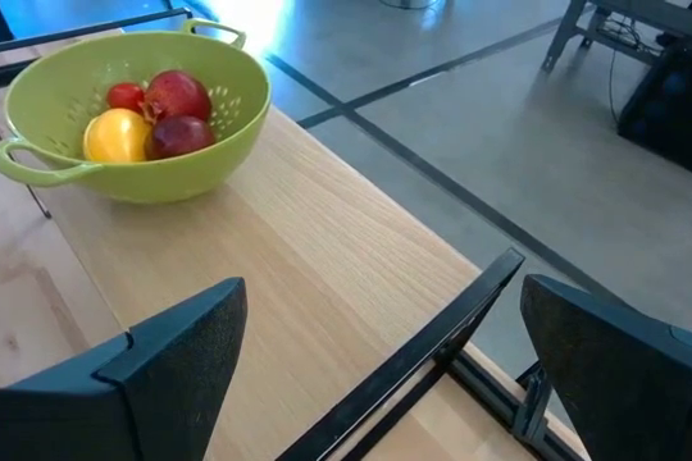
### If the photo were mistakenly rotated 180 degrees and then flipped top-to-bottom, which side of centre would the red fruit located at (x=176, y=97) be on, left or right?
right

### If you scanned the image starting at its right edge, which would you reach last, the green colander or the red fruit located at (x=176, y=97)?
the green colander

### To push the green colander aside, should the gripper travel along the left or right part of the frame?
left

